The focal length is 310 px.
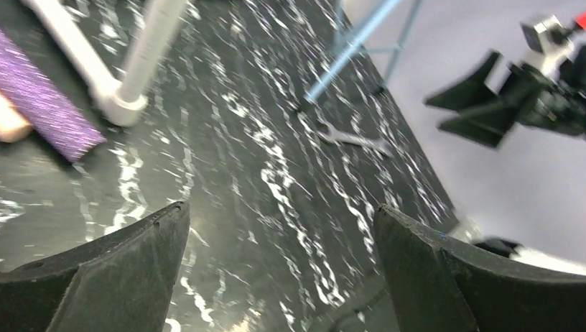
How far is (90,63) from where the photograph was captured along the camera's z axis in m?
0.334

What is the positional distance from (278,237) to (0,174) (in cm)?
30.1

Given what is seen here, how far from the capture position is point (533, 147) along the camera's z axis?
69.3 centimetres

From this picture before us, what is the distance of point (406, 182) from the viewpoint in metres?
0.703

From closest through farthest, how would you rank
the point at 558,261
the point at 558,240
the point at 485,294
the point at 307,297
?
the point at 485,294
the point at 307,297
the point at 558,261
the point at 558,240

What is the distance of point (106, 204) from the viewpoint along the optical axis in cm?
30.9

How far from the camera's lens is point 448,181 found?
0.831 metres

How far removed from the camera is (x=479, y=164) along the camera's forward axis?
2.538ft

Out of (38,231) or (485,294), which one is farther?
(38,231)

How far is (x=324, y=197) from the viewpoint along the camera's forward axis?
20.30 inches

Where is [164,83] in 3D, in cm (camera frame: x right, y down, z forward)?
(-17.4, -11.1, 41.6)

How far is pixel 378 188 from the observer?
62.2cm

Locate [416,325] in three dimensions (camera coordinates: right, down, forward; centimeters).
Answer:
(4.0, 5.2, 10.1)

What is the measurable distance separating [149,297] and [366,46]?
3.150 ft

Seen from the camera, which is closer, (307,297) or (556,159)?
(307,297)

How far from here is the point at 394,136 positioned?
0.763 m

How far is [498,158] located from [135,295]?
2.770 feet

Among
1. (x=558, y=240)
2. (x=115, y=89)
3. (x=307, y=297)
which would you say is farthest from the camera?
(x=558, y=240)

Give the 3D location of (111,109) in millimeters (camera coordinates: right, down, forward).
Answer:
(-192, -60, 322)

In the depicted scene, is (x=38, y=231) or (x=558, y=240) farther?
(x=558, y=240)

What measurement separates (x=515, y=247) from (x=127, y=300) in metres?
0.604

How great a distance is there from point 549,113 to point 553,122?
0.016 metres

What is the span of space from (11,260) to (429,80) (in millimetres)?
878
